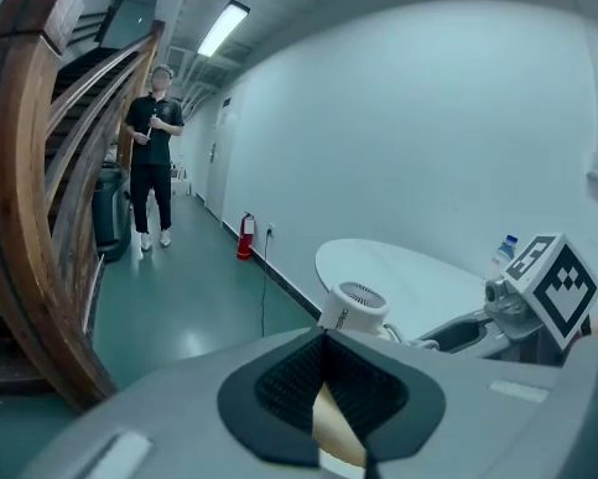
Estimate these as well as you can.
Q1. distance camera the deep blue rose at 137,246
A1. Not in the image.

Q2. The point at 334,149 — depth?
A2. 1.08 m.

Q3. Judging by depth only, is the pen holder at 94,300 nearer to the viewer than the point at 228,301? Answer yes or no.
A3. Not visible.

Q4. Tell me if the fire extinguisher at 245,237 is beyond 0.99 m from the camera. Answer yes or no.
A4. Yes.

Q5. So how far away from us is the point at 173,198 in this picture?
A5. 3.87 m.

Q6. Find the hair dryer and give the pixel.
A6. 354,306

